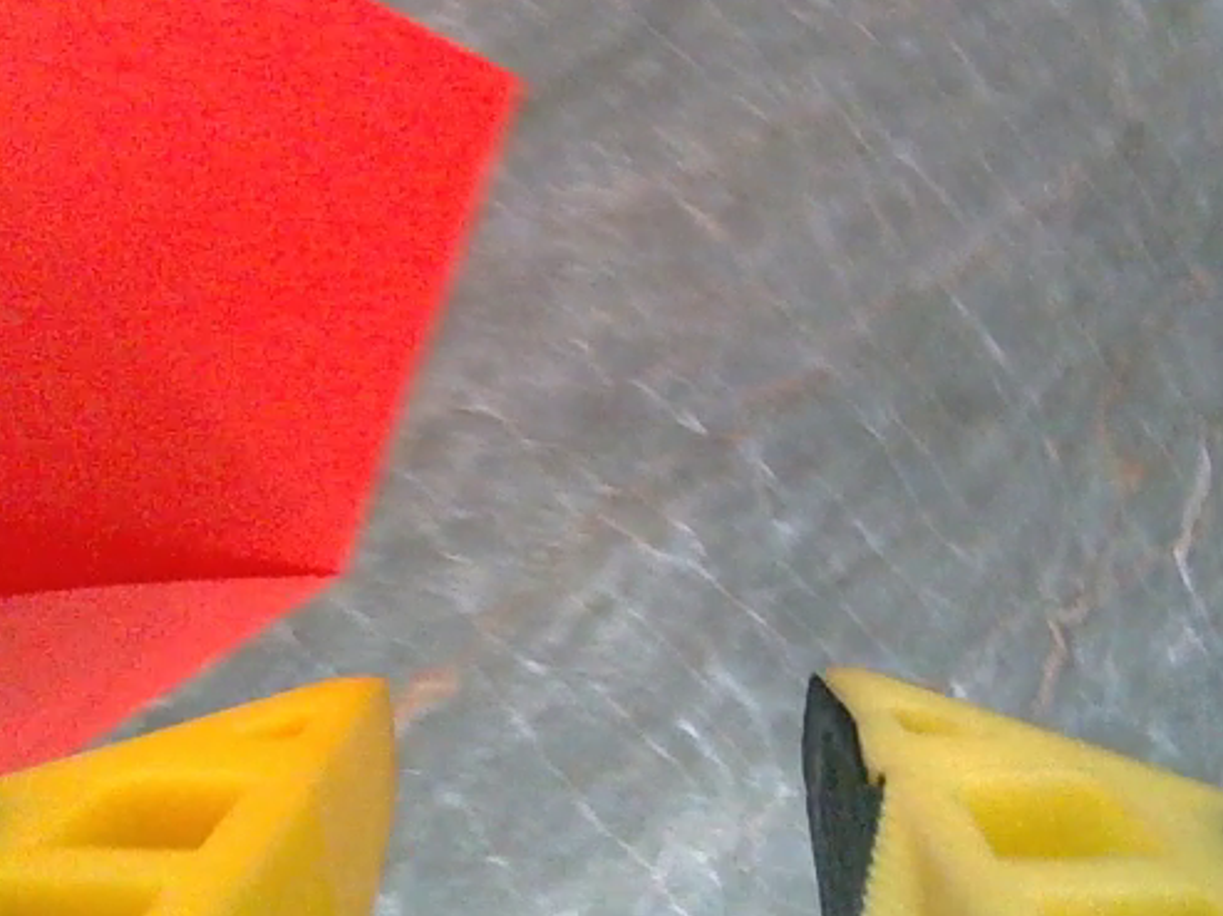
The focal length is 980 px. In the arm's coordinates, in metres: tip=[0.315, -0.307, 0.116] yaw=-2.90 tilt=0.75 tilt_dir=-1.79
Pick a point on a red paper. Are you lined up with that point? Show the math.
Red paper: at (137, 184)
Spot straight below the gripper: (391, 649)
Gap right in the image ≈ -0.048 m
Gap up in the image ≈ 0.072 m
Image right, in the arm's axes = (cos(yaw), sin(yaw)) = (cos(-2.90), sin(-2.90)) = (-0.971, -0.239)
Image up, in the arm's axes = (-sin(yaw), cos(yaw)) = (0.239, -0.971)
Move = gap right × image right + gap up × image up = -0.048 × (-0.971, -0.239) + 0.072 × (0.239, -0.971) = (0.064, -0.058) m
Target = tip + move = (0.315, -0.307) + (0.064, -0.058) = (0.379, -0.365) m
Length of the move = √(0.064² + (-0.058)²) = 0.086 m
Lined up (within 0.02 m)? 0.086 ≥ 0.02, so no
